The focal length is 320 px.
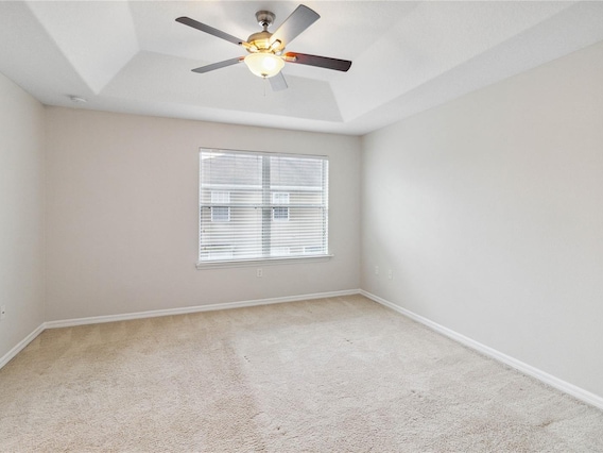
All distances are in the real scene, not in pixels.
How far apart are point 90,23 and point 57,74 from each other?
0.69 m

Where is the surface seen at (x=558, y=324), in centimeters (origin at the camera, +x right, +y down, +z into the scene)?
(191, 73, 239)

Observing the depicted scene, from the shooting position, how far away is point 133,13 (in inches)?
96.5

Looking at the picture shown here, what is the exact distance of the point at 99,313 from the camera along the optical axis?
3.72 m

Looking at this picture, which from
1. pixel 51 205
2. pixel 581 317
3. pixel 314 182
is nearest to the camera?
pixel 581 317

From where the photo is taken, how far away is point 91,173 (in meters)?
3.66

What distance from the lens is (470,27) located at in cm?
221

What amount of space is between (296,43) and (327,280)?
122 inches

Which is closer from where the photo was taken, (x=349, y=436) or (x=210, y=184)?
(x=349, y=436)

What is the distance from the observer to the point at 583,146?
223 cm

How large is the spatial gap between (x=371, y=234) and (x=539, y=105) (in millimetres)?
2575

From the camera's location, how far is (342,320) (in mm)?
3791

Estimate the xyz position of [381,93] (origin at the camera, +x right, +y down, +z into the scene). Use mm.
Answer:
(815, -1352, 3286)

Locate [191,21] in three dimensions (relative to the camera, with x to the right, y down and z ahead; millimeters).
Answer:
(-643, -1197, 1904)

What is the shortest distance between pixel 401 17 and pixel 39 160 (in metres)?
3.72

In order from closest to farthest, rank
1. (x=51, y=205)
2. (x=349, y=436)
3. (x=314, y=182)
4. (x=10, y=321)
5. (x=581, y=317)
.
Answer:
(x=349, y=436), (x=581, y=317), (x=10, y=321), (x=51, y=205), (x=314, y=182)

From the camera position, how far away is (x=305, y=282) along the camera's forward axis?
466 cm

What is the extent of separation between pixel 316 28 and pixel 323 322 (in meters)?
2.93

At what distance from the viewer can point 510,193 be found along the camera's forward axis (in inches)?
108

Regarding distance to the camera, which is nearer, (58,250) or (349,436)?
(349,436)

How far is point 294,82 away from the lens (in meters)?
3.54

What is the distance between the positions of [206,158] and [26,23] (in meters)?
2.23
